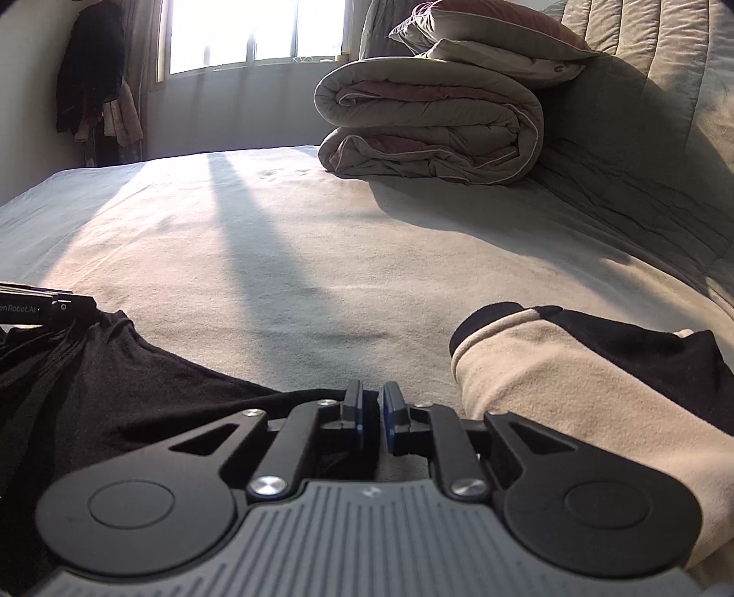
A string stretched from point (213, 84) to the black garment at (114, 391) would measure 240.2 cm.
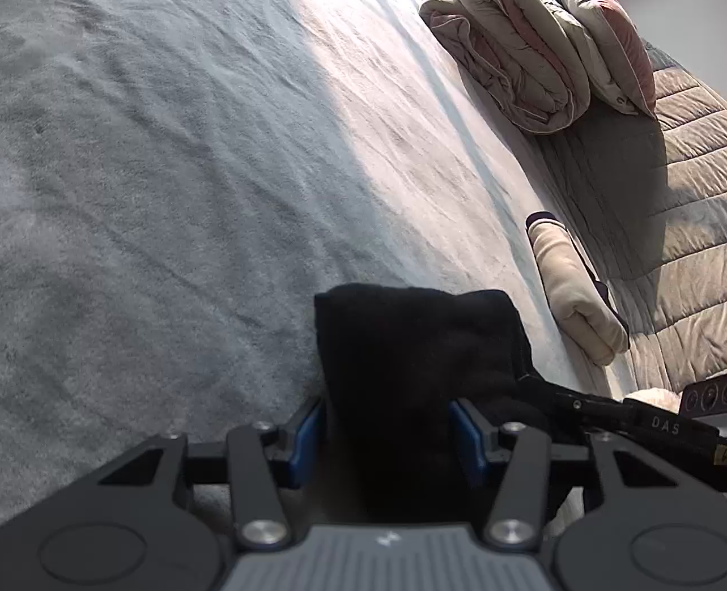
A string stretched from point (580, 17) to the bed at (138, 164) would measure 115.0 cm.
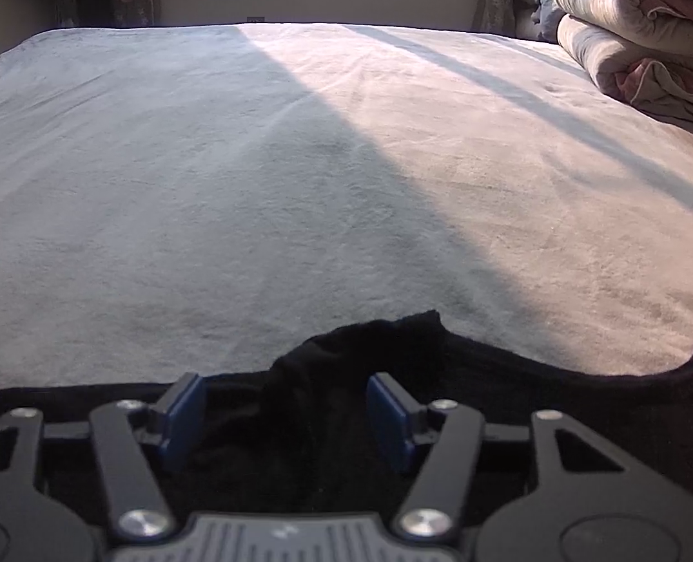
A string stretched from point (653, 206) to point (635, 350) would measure 20.5 cm.
